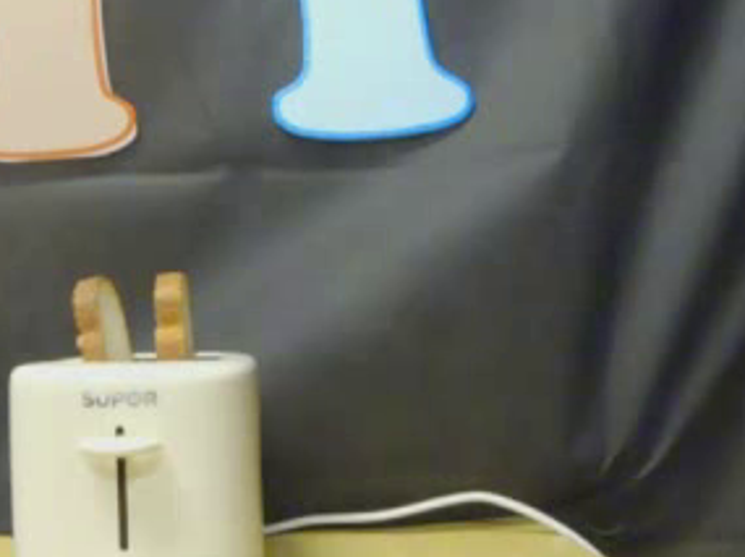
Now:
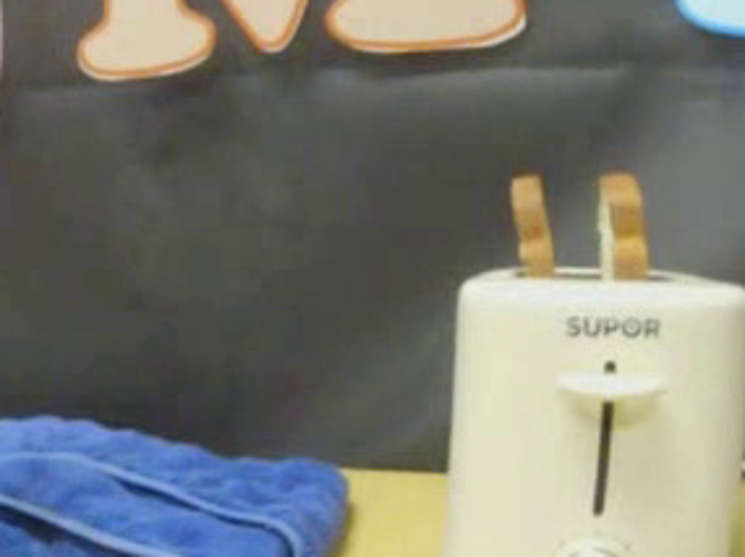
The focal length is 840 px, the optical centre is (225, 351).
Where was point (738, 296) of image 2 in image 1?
[239, 368]
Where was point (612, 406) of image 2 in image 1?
[124, 461]
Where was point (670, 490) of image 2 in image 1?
[181, 528]
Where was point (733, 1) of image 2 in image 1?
[321, 106]
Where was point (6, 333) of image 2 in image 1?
out of view
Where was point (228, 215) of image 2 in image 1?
out of view
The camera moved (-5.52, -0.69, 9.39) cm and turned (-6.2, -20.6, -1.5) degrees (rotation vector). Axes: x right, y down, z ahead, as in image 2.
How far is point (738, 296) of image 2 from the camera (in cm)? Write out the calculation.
Match in image 1: (239, 368)
Lens distortion: too large to triangulate
Depth by eye ≈ 30.0 cm
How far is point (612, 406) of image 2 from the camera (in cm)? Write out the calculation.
Match in image 1: (124, 461)
Lens distortion: too large to triangulate
Depth by eye ≈ 31.0 cm
